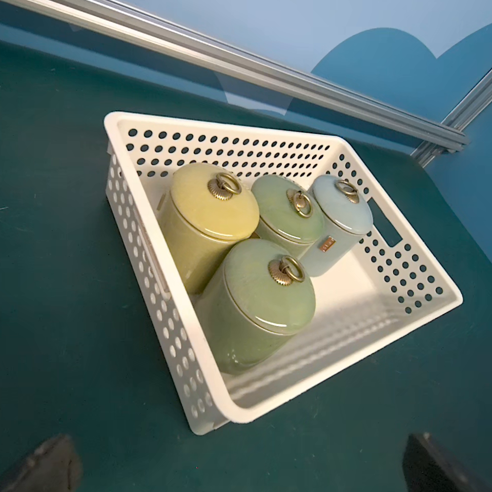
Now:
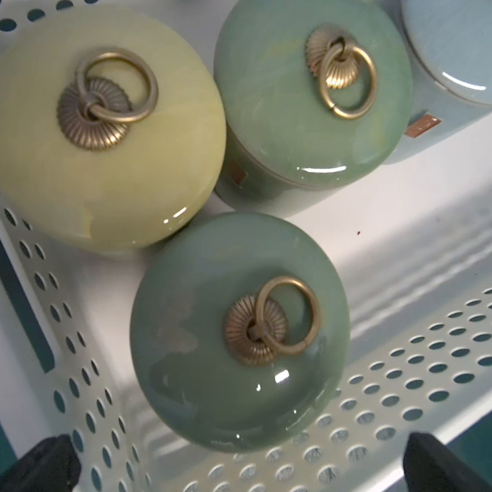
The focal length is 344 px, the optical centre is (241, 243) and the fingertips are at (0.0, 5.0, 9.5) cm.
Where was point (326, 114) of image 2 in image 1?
[296, 213]
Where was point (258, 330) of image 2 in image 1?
[283, 269]
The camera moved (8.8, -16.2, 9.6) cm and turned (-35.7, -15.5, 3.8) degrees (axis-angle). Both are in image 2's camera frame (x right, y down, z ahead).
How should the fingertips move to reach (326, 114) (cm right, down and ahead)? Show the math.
In image 1: (296, 213)
Lens distortion: small
Corrected for the turn = (296, 213) rotated by (35.7, 15.5, -3.8) degrees = (427, -84)
Shift in y = -84 − 114 = -198 px
Pixels from centre = -84 − 243 = -327 px
Depth = (focal length × move down − pixels from centre × move ahead) / shift = (344 × (-16.2) − (-327) × 9.6) / (-198) = (-5572.8 − (-3139.2)) / (-198) = -2433.6 / (-198) = 12.3 cm
Right of the camera ≈ 3.1 cm
Down from the camera ≈ -4.3 cm
From the fingertips = (right, down, depth) − fingertips = (3.1, -4.3, 12.3) − (0.0, 5.0, 9.5) = (3.1, -9.3, 2.8) cm
Between the fingers? no
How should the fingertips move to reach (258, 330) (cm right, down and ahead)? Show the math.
In image 1: (283, 269)
Lens distortion: small
Corrected for the turn = (283, 269) rotated by (35.7, 15.5, -3.8) degrees = (397, 16)
Shift in y = 16 − 330 = -314 px
Pixels from centre = 16 − 243 = -227 px
Depth = (focal length × move down − pixels from centre × move ahead) / shift = (344 × (-16.2) − (-227) × 9.6) / (-314) = (-5572.8 − (-2179.2)) / (-314) = -3393.6 / (-314) = 10.8 cm
Right of the camera ≈ 0.5 cm
Down from the camera ≈ 2.5 cm
From the fingertips = (right, down, depth) − fingertips = (0.5, 2.5, 10.8) − (0.0, 5.0, 9.5) = (0.5, -2.5, 1.3) cm
Between the fingers? no
